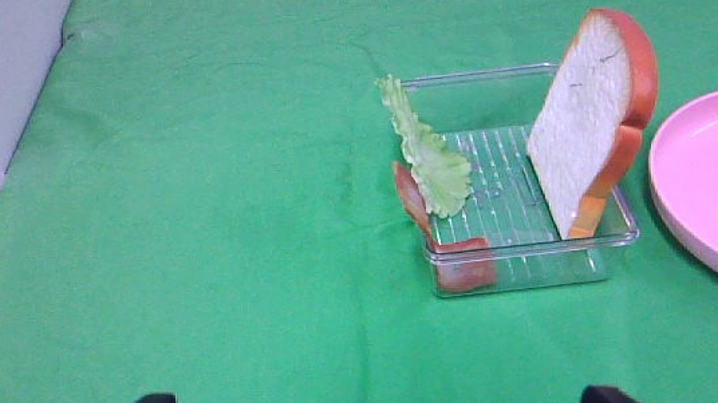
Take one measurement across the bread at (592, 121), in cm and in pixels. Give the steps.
Real size ≈ 13.8 cm
Opposite edges: (552, 215), (636, 23)
Size in the image = √((636 − 552)² + (215 − 23)²) = 210 px
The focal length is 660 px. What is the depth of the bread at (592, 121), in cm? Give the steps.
Distance = focal length × real size / size in the image = 660 × 13.8 / 210 = 43.4 cm
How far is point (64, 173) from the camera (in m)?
0.550
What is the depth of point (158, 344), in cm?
43.4
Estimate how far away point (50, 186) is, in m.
0.540
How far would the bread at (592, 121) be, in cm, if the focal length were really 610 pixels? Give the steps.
Distance = focal length × real size / size in the image = 610 × 13.8 / 210 = 40.1 cm
